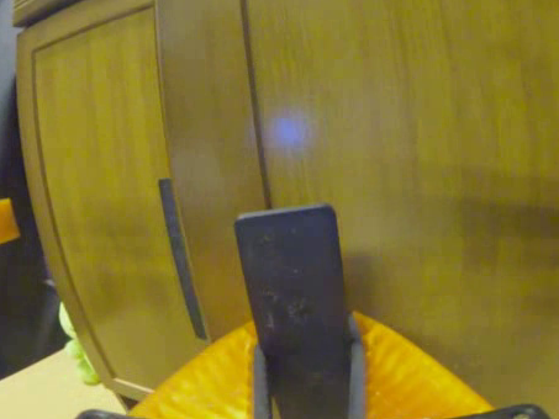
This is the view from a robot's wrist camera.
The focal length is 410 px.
1. Quick one: depth of the surface at (246, 104)?
(A) 94 mm
(B) 151 mm
(B)
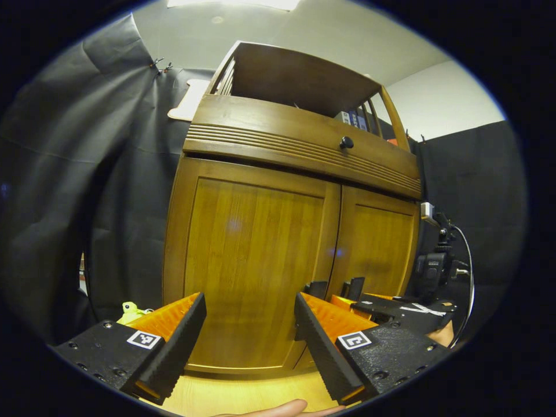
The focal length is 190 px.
2. Quick one: depth of the dark knob near (346, 142)?
(A) 312 mm
(B) 209 mm
(A)
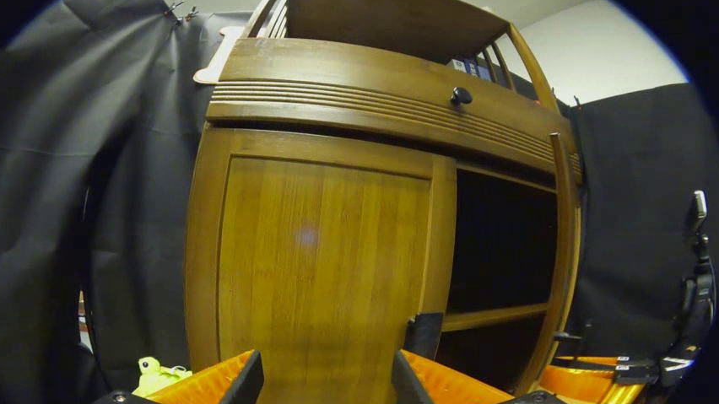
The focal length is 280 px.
3. Quick one: depth of the surface at (449, 88)?
(A) 312 mm
(B) 566 mm
(A)
